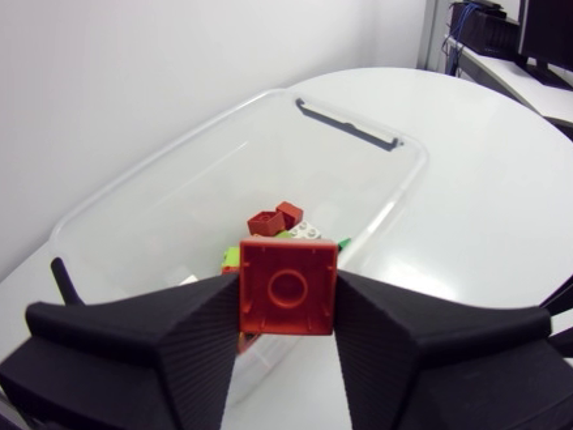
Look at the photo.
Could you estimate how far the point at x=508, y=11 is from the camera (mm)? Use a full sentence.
The estimated depth of the point at x=508, y=11 from the camera is 1041 mm.
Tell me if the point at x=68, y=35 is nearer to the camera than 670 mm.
Yes
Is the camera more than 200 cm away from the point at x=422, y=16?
No
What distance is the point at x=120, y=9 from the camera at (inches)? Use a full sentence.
The point at x=120, y=9 appears at a camera distance of 13 in.
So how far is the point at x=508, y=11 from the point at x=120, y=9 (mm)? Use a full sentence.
The distance of the point at x=508, y=11 from the point at x=120, y=9 is about 1922 mm.
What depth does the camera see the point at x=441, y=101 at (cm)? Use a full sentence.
Seen from the camera, the point at x=441, y=101 lies at a depth of 64 cm.
